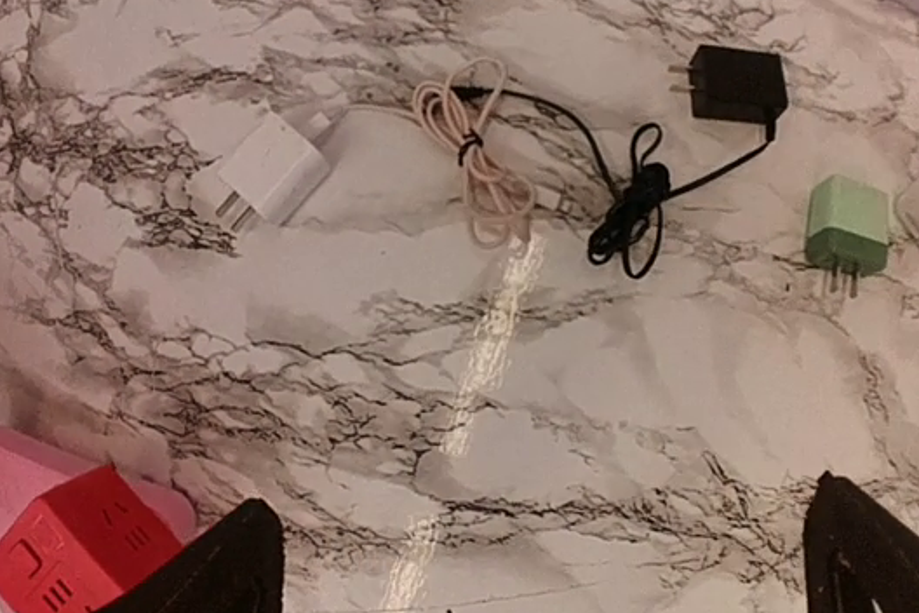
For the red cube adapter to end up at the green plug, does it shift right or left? right
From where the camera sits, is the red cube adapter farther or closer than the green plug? closer
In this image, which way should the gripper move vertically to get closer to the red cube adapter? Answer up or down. down
